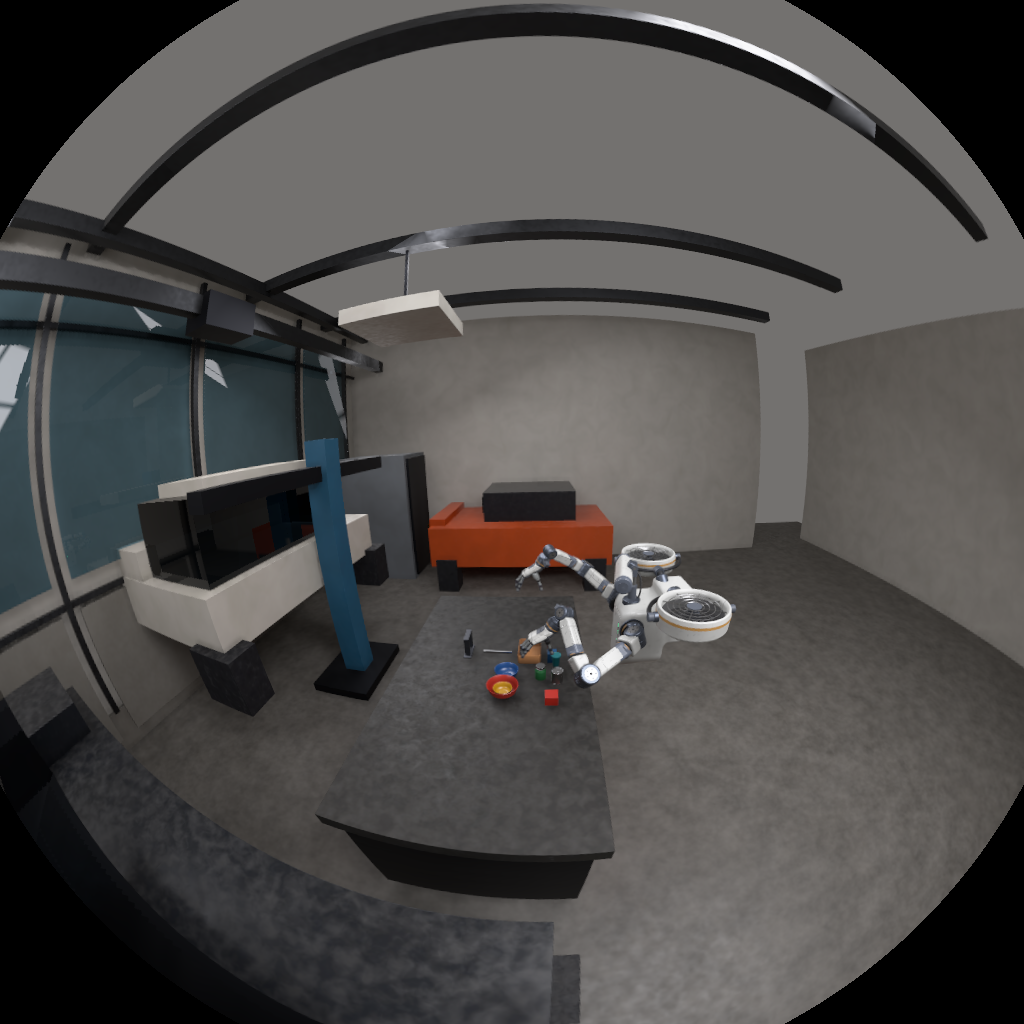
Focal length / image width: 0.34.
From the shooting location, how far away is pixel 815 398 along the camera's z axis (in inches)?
194.35

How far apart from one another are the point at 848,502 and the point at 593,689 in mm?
5958

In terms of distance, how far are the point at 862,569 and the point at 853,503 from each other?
3.920 feet

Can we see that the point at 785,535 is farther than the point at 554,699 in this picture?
Yes

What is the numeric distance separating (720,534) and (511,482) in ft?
12.868

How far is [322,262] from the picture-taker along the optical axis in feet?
8.488

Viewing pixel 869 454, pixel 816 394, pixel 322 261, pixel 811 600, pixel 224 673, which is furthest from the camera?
pixel 816 394

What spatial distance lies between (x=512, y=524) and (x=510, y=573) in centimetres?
99.7

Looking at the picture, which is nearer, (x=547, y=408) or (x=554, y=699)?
(x=554, y=699)

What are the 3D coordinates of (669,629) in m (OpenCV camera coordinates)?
(0.530, 0.396, 1.051)

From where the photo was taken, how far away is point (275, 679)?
2523 mm

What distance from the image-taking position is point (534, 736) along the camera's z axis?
4.010ft

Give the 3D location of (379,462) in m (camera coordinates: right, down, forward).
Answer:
(-1.357, -0.507, 3.384)

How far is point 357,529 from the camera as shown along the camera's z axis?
3280 millimetres

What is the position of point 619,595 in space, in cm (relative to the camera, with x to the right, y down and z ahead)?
(49.3, 38.3, 152.3)

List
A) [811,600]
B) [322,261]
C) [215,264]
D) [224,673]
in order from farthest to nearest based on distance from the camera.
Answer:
[811,600] > [322,261] > [215,264] > [224,673]

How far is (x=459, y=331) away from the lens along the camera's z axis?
3037mm

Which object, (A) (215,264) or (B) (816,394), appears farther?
(B) (816,394)

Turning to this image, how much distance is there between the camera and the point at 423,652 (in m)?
1.846

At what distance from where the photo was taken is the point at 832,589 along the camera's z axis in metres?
3.488

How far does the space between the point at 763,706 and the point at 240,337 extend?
548.5 centimetres

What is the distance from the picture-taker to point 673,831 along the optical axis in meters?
1.202

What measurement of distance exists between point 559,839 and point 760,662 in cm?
285.7
